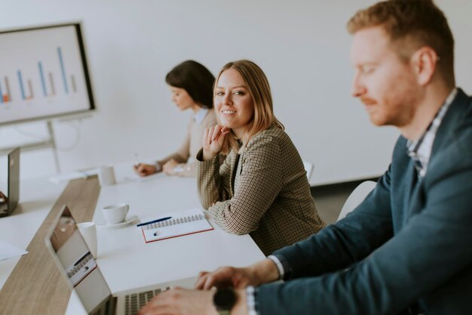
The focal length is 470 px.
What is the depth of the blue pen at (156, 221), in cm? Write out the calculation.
Edges: (136, 226), (171, 217)
Real size parallel to the image plane ≈ 13.4 cm
Size in pixels = √((171 - 136)² + (226 - 217)²) = 36 px
Distance from the camera = focal length × real size / size in pixels = 470 × 13.4 / 36 = 174.9 cm
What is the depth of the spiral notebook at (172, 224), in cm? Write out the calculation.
Edges: (141, 232), (207, 218)
Real size parallel to the image plane ≈ 23.9 cm
Size in pixels = √((207 - 141)² + (232 - 218)²) = 67 px
Distance from the camera = focal length × real size / size in pixels = 470 × 23.9 / 67 = 167.7 cm
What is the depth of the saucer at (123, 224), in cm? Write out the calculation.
Edges: (98, 228), (138, 217)
Real size parallel to the image plane ≈ 15.4 cm
Size in pixels = √((138 - 98)² + (228 - 217)²) = 41 px
Distance from the camera = focal length × real size / size in pixels = 470 × 15.4 / 41 = 176.5 cm
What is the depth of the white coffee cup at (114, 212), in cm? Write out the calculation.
Edges: (102, 210), (128, 210)
Real size parallel to the image plane ≈ 9.9 cm
Size in pixels = 128 - 102 = 26 px
Distance from the camera = focal length × real size / size in pixels = 470 × 9.9 / 26 = 179.0 cm
